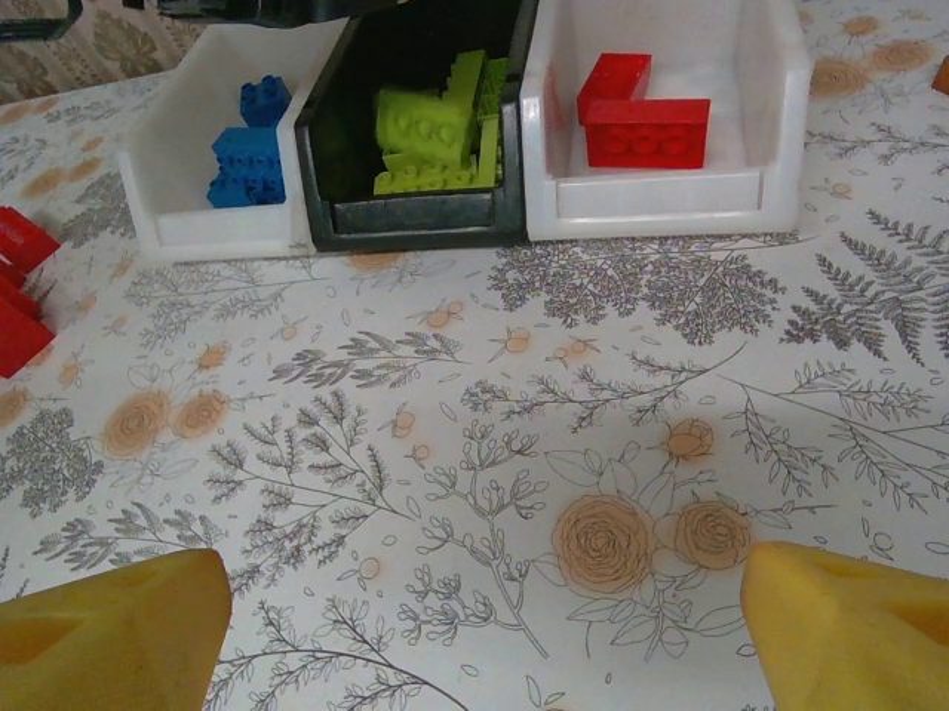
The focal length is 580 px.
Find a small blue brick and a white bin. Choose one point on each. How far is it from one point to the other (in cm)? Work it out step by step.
Small blue brick: pixel (264, 99), depth ~ 40.1 cm
White bin: pixel (733, 52), depth ~ 35.5 cm
Gap in the image plane ~ 30.7 cm
Depth gap = 40.1 - 35.5 = 4.6 cm
Straight-line distance = sqrt(gap in the image plane**2 + depth gap**2) = sqrt(30.7**2 + 4.6**2) = 31.0 cm
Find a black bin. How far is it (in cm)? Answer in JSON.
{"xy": [407, 45], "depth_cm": 38.5}
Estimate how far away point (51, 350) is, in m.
0.375
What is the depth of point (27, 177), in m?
0.521
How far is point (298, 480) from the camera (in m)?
0.276
